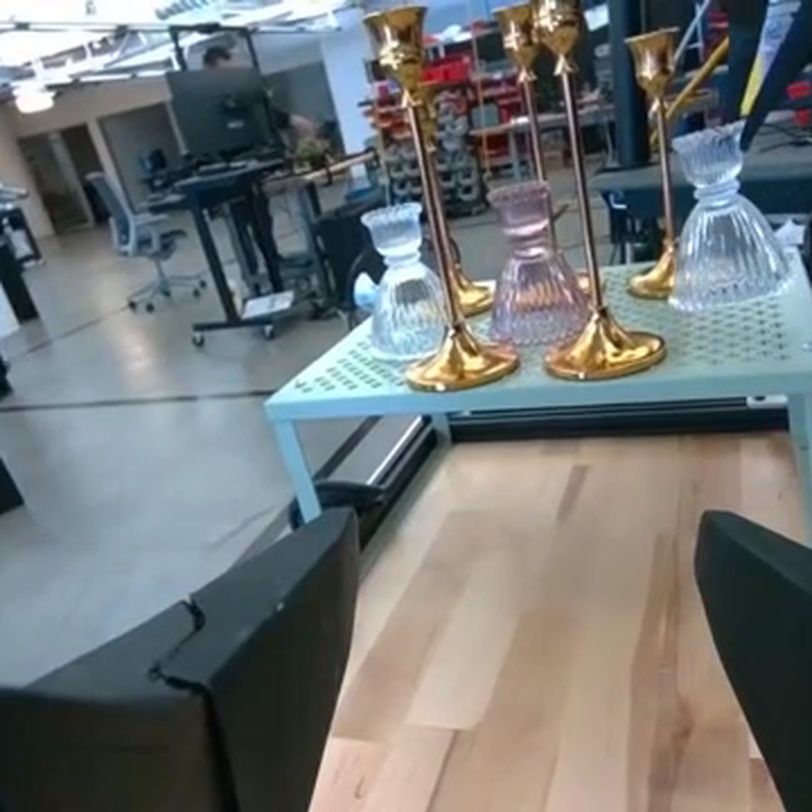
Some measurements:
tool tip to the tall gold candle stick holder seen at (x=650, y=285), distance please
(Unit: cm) 41.1
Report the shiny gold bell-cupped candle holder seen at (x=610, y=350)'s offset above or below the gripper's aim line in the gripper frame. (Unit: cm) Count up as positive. -4.6
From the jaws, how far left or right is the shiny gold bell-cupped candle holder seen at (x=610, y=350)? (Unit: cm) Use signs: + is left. -6.6
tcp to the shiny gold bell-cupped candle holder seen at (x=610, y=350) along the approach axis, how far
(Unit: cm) 27.7
